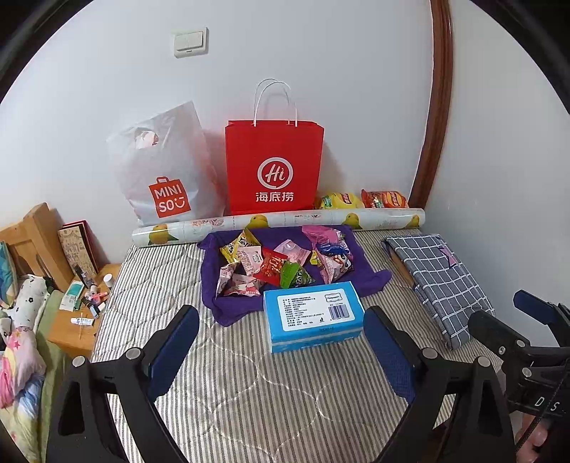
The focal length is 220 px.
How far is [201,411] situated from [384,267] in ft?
1.604

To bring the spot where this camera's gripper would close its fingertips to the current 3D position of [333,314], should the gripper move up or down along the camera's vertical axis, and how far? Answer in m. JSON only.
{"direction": "down", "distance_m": 0.068}

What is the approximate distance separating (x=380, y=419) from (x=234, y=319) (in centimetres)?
29.8

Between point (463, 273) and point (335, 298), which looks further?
point (463, 273)

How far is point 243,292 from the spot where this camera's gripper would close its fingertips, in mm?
262

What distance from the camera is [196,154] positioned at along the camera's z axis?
41.7cm

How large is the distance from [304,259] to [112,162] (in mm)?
522

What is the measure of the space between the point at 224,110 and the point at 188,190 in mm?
238

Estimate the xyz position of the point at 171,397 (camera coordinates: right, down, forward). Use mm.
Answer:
(-166, 226, 240)

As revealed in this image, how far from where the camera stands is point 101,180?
49.3 cm

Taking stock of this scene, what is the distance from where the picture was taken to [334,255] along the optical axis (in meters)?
0.435

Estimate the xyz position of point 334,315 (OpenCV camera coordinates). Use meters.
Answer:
(0.082, 0.105, 0.317)

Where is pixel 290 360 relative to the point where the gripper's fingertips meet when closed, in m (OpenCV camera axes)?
(0.015, 0.145, 0.183)

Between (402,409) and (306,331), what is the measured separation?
0.216 meters

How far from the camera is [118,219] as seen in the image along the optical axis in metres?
0.589

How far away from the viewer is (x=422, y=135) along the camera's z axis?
1.975 ft

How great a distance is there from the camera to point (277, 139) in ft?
1.462

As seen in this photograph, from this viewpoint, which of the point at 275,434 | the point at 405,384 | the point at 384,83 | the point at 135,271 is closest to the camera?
the point at 405,384

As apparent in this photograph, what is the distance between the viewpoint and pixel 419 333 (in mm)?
345

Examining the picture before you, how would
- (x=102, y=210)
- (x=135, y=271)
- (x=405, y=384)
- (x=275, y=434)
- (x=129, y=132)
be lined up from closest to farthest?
(x=405, y=384)
(x=275, y=434)
(x=129, y=132)
(x=135, y=271)
(x=102, y=210)

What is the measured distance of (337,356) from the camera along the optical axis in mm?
320

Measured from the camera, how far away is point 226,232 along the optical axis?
505 millimetres

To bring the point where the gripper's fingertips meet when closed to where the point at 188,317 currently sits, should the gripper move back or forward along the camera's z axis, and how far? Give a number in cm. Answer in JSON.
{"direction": "back", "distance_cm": 3.1}

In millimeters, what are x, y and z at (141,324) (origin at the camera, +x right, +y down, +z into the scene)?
(-264, 146, 333)

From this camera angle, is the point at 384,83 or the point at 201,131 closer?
the point at 201,131

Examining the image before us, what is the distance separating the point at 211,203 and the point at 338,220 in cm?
32.5
